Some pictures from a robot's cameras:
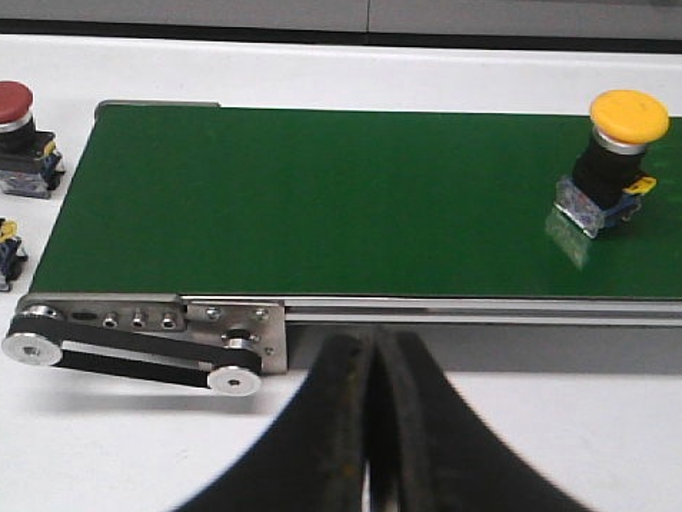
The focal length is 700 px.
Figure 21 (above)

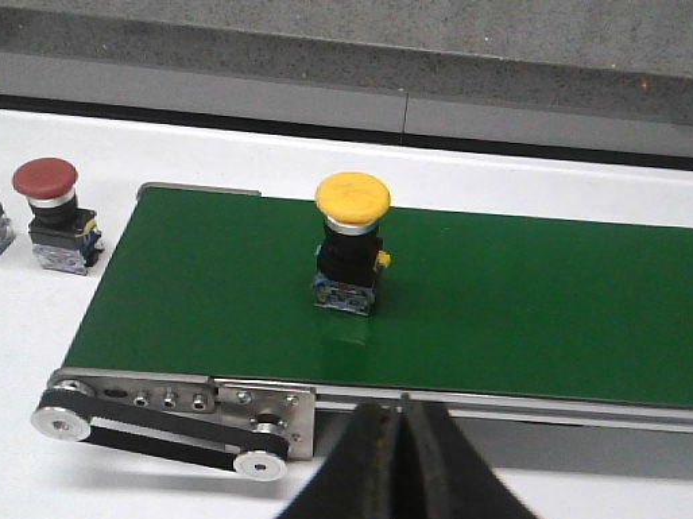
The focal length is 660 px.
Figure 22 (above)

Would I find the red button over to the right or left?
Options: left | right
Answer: left
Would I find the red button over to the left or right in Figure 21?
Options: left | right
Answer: left
